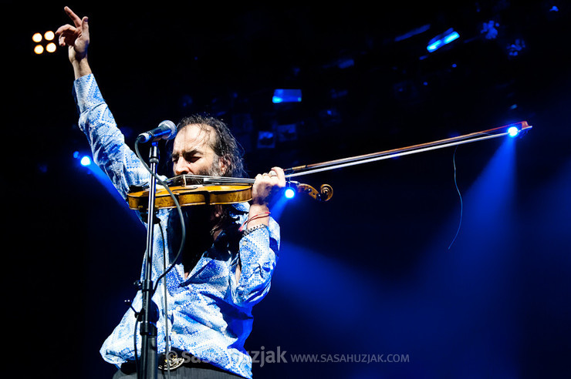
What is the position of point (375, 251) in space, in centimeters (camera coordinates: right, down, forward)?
(85, 59, 448)

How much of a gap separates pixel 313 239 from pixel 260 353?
1.14 meters

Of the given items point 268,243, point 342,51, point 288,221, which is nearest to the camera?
point 268,243

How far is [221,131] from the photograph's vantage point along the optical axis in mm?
2559

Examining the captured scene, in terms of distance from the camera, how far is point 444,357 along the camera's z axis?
4.19 m

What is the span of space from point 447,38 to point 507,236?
6.16ft

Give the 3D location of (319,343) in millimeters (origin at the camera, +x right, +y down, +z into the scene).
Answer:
(311, 1395, 4293)

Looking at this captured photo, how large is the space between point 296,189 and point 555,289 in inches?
121

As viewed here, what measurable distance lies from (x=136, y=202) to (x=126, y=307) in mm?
2732

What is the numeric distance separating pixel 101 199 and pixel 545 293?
13.5ft

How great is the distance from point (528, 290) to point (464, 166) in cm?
122

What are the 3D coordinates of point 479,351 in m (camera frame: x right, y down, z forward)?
(1.70, 1.43, 4.16)

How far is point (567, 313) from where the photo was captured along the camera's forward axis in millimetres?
4074

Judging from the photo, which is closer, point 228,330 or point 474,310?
point 228,330

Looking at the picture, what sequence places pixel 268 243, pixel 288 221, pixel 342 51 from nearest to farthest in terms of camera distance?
pixel 268 243, pixel 342 51, pixel 288 221

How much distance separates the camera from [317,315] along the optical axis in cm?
436

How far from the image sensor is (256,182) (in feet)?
6.33

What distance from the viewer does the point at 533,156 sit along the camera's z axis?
4.27m

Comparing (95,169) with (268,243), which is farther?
(95,169)

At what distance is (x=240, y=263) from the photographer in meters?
1.90

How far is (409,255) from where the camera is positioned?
4.42 m

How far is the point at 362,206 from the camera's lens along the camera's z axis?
455 centimetres

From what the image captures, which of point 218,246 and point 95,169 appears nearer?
point 218,246
